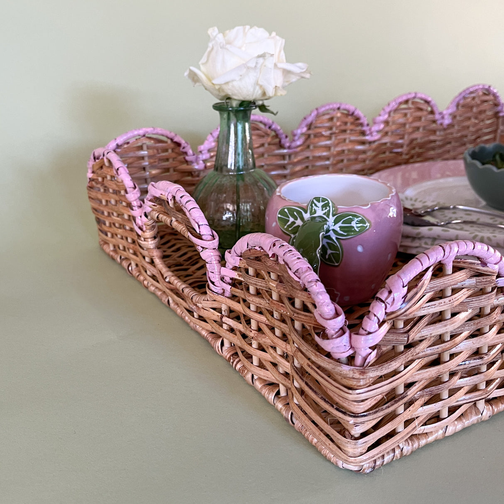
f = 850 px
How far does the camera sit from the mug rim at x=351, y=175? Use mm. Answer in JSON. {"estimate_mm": 628}
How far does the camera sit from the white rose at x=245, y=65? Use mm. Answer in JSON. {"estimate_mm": 610}
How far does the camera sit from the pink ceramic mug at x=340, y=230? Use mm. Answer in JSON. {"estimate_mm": 552}
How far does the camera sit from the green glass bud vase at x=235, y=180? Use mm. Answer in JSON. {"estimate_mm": 672}
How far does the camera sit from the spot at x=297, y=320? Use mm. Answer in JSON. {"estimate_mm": 498}
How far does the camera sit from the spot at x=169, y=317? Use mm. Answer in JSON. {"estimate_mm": 654}
